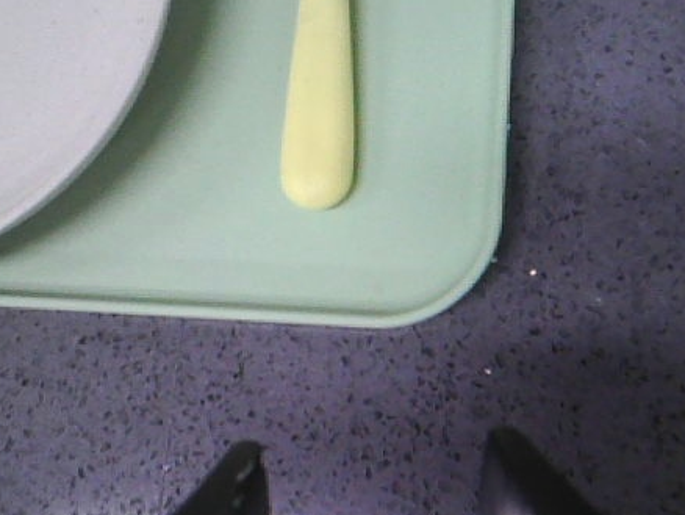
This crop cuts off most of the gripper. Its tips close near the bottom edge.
how much do we shift the wrist sideways to center the fingers on the green tray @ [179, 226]
Tell me briefly.

For the green tray: 64 millimetres to the left.

Gripper-frame vertical error to the green tray? Answer in a sentence.

Move 3 millimetres up.

Relative to where the hand is now, is the plate @ [36, 19] left or right? Answer in a sentence.

For the plate @ [36, 19], it's left.

How far forward must the end effector still travel before its fingertips come level with the green tray? Tell me briefly.

133 millimetres ahead.

Is the gripper going to be short of the plate @ [36, 19] even after moving 70 millimetres in the direction it points?

yes

In the tool frame, what's the up/down move from the current aim to the plate @ [36, 19]? Tell me briefly.

62 millimetres up.

